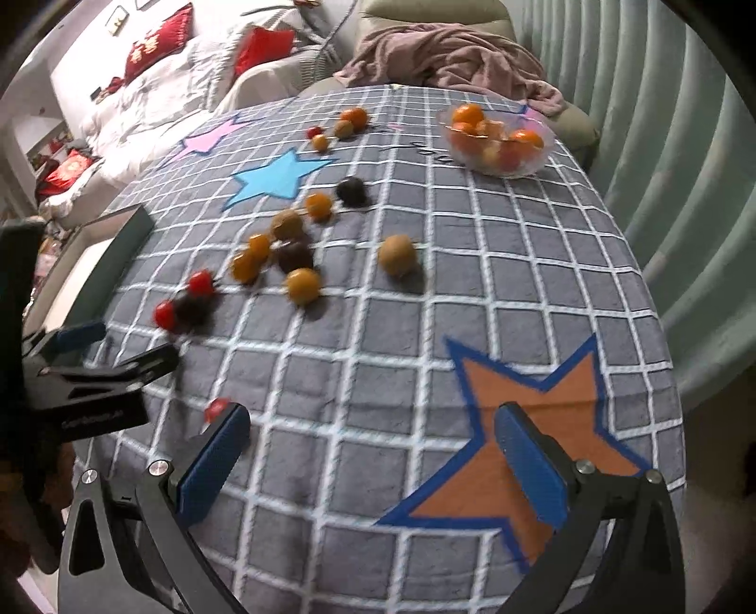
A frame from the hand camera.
Suppose the tan round fruit at column 397, row 256 and the red tomato at column 201, row 282 swapped spots. In the image, which side of the red tomato at column 201, row 282 would the tan round fruit at column 397, row 256 then be on: left or right? left
Is the tan round fruit at column 397, row 256 the wrong answer to 'which is more to the left in this image, the tan round fruit at column 397, row 256 or the red tomato at column 201, row 282?' yes
